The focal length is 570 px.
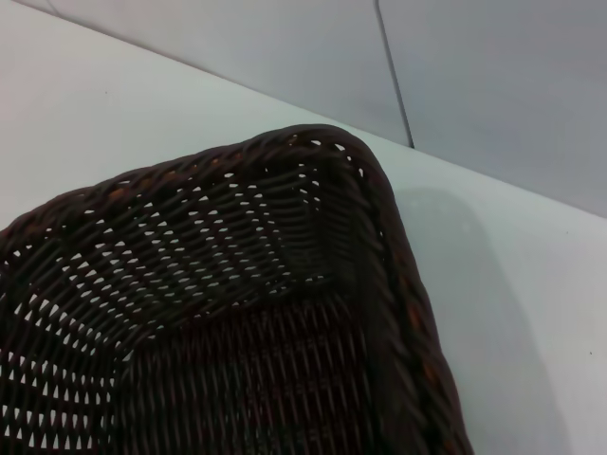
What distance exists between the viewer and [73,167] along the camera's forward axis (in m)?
0.434

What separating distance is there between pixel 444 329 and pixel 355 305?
47mm

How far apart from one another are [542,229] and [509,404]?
9.5 cm

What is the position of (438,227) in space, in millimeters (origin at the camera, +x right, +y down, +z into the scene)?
(73, -1, 328)

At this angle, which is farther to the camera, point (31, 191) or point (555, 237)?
point (31, 191)

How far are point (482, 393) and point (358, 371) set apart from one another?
59 mm

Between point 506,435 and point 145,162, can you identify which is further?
point 145,162

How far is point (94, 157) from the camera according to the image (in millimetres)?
433

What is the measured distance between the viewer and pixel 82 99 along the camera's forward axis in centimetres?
47.4

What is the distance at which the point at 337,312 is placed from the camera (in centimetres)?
30.8

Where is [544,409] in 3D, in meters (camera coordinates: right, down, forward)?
(0.107, 0.082, 0.264)

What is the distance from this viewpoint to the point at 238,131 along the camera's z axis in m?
0.405

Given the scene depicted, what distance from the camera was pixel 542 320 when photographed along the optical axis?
285 millimetres

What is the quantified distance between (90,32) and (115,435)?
36.2cm

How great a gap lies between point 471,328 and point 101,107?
334mm

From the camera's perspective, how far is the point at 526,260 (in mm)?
303

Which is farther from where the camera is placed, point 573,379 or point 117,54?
point 117,54

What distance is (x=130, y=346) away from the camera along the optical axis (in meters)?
0.331

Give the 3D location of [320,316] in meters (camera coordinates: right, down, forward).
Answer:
(0.005, 0.047, 0.310)

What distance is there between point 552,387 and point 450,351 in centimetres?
4.9

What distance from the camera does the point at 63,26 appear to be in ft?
1.757
